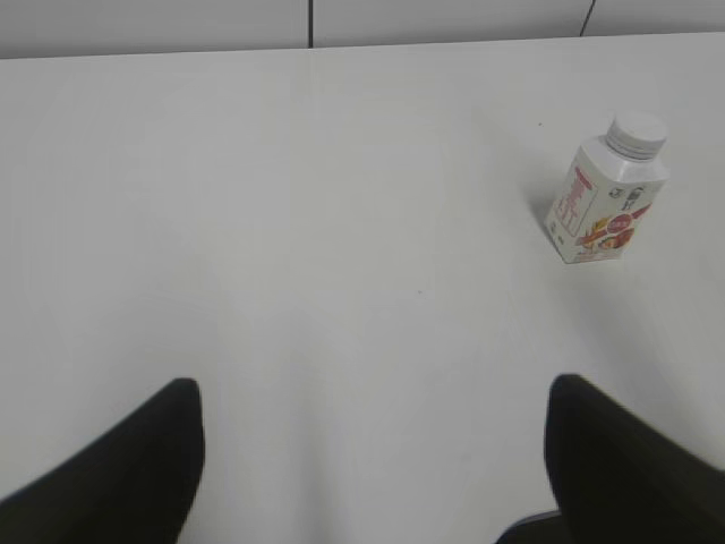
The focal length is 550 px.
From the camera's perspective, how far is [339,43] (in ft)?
2.090

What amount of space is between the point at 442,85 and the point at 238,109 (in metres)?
0.203

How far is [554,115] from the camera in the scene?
53.1cm

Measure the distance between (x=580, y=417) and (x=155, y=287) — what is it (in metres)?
0.323

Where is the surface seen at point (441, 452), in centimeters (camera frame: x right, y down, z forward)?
(4.0, 10.4, 29.5)

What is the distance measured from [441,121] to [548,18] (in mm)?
246

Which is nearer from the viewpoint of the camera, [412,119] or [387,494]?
[387,494]

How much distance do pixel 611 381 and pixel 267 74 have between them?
1.402 feet

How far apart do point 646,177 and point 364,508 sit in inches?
9.88

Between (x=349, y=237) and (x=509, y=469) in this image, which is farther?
(x=349, y=237)

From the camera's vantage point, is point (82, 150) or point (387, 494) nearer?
point (387, 494)

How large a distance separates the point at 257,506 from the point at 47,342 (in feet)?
0.541

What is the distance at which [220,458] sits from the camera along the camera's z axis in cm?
29.0

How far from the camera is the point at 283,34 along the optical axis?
0.621 m

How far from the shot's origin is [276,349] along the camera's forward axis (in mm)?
336

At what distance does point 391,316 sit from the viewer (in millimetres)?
356

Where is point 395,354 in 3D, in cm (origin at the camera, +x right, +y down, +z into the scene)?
(1.8, 5.9, 33.6)

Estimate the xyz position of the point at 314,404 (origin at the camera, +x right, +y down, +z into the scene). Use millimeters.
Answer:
(-29, 83, 312)

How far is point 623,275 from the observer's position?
1.277 feet

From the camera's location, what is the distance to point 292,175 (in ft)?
1.481

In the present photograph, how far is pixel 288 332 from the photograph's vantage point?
345 millimetres
